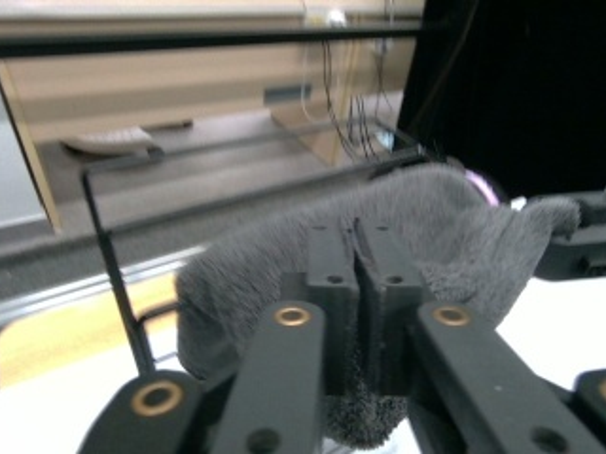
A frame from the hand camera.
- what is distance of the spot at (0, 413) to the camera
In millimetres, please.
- Around 363 millimetres
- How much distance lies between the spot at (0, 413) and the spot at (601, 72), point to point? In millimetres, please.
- Around 1579 millimetres
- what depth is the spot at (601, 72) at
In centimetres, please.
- Around 122.1 centimetres
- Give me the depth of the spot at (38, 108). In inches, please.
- Around 46.9 inches
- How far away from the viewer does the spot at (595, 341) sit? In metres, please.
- Around 0.504 metres
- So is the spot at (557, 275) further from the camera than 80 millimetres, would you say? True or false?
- True
